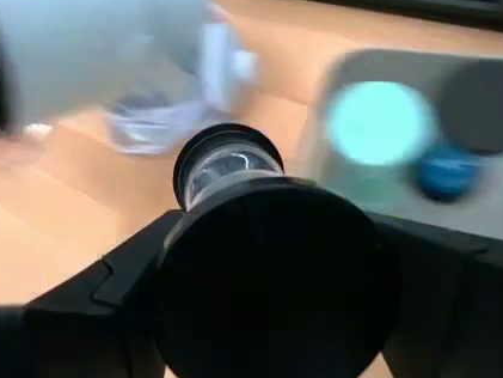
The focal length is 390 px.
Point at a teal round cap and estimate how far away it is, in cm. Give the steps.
Pixel: (380, 121)
Edge pixels: (326, 123), (431, 123)
Size in the image = 431 - 326 = 105 px
Physical size ≈ 4.7 cm
Distance = focal length × physical size / size in the image = 390 × 4.7 / 105 = 17.5 cm
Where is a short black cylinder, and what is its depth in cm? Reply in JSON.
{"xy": [267, 270], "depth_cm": 6.9}
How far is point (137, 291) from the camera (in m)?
0.07
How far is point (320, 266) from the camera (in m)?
0.07
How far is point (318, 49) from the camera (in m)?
0.33
